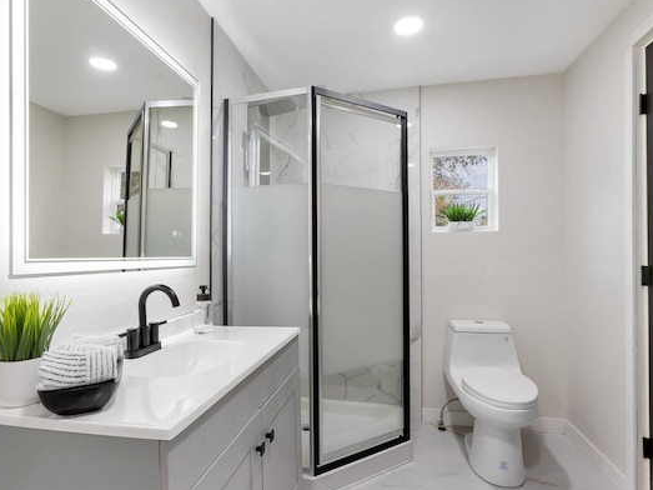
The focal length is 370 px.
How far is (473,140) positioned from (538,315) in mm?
1296

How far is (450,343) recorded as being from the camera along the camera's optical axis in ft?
8.21

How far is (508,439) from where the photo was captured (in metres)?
1.97

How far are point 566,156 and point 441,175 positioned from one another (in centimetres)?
79

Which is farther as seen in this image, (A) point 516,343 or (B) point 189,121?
(A) point 516,343

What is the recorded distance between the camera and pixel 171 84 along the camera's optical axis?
5.09 ft

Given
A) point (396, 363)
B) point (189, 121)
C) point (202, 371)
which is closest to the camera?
point (202, 371)

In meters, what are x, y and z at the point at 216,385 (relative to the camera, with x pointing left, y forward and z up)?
(0.27, 0.89, -0.35)

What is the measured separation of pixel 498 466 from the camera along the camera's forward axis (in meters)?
1.96

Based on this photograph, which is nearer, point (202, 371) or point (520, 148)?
point (202, 371)

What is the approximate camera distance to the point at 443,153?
9.13ft

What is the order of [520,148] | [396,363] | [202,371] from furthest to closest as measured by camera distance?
[520,148] > [396,363] > [202,371]

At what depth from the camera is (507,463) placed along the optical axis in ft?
6.40

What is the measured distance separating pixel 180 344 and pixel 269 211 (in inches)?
32.7

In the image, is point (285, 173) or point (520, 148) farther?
point (520, 148)

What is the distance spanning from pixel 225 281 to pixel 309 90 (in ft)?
3.57

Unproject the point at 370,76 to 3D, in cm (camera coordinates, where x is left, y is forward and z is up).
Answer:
(-30, 259, 116)

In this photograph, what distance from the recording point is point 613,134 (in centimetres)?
203

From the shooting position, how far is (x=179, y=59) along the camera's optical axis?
1.63m

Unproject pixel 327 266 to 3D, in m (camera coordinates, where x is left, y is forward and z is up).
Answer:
(0.00, 1.93, -0.12)

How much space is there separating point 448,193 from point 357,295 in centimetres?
124

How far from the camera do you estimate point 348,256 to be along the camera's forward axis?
2014 mm

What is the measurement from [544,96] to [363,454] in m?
2.59
